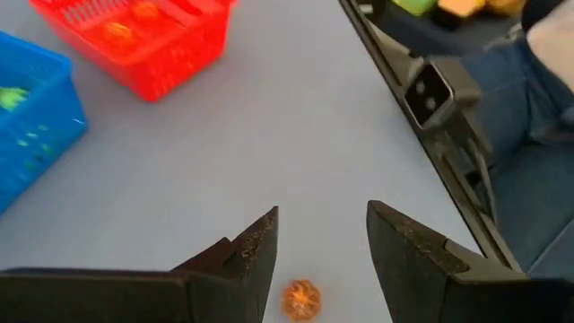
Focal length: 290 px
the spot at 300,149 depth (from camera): 236 mm
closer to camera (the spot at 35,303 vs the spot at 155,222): the spot at 35,303
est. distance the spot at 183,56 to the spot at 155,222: 131 mm
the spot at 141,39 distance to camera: 280 mm
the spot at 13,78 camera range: 215 mm
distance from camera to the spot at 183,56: 232 mm
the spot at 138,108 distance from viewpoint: 240 mm
